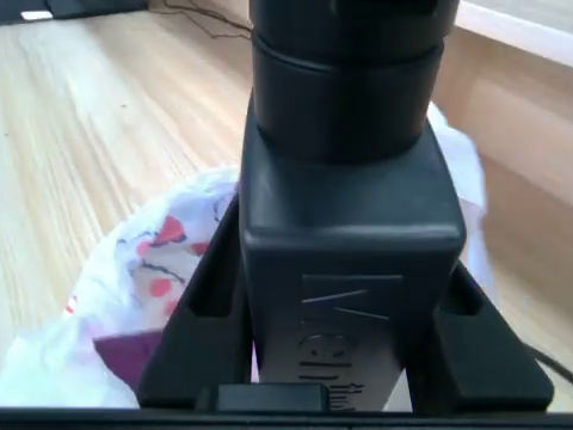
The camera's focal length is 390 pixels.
The distance from the camera to the point at (322,259) is 0.062 m.
From the point at (441,339) to the point at (322,259) it is 0.031 m.
From the viewpoint of this photo, the point at (441,339) is 0.073 m away.
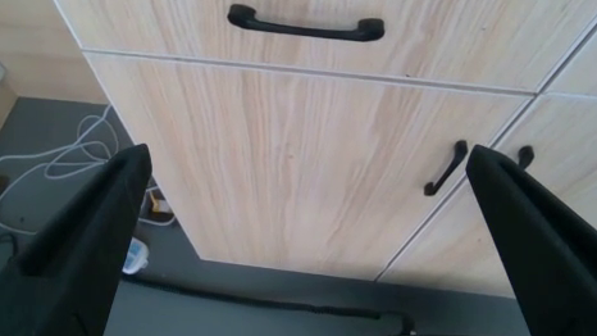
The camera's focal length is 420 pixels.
The distance from the camera to the point at (449,241) is 0.843 m.
From the point at (113,27) to the point at (449,241) it is 0.701 m.
From the viewpoint of this photo, the point at (194,171) is 0.681 m away.
